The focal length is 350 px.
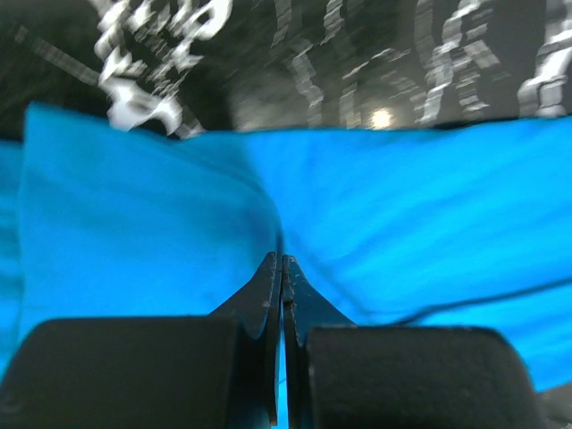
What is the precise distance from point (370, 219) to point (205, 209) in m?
0.09

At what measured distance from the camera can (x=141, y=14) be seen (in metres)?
0.14

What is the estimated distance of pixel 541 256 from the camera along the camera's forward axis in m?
0.23

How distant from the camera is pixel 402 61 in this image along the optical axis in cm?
17.0

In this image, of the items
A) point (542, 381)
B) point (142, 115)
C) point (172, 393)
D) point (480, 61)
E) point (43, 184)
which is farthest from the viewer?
point (542, 381)

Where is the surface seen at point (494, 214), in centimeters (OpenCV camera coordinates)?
(12.6, -0.2, 20.9)

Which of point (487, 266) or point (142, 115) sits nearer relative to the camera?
point (142, 115)

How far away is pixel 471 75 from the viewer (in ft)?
0.59

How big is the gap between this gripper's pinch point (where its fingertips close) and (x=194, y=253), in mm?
38

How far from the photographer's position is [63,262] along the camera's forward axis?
141 millimetres

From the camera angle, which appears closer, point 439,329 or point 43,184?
point 439,329

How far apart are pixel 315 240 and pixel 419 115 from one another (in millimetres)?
86

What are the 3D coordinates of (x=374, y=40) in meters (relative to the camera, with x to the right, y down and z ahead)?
(0.041, -0.084, 0.164)

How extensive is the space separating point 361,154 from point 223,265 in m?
0.09

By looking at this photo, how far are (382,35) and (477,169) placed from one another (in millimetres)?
91

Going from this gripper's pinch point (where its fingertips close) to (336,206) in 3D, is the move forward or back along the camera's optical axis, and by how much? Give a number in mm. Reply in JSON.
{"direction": "forward", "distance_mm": 32}

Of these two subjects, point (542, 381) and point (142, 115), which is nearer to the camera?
point (142, 115)

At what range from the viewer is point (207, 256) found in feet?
0.50

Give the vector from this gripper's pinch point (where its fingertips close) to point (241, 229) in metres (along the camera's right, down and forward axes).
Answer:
(-0.018, -0.014, 0.006)

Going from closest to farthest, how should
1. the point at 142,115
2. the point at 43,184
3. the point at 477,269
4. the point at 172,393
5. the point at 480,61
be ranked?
the point at 172,393 → the point at 43,184 → the point at 142,115 → the point at 480,61 → the point at 477,269

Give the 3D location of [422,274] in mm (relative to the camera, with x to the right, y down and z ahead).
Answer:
(82, 35, 211)

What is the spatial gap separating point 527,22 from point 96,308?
0.26 meters

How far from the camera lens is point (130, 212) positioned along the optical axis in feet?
0.45

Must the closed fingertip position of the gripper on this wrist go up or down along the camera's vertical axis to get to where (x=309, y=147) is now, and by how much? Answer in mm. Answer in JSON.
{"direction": "up", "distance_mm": 53}

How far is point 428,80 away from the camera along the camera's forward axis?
177mm

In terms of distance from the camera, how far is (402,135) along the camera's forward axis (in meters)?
0.18

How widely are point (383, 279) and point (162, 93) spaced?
15.3 centimetres
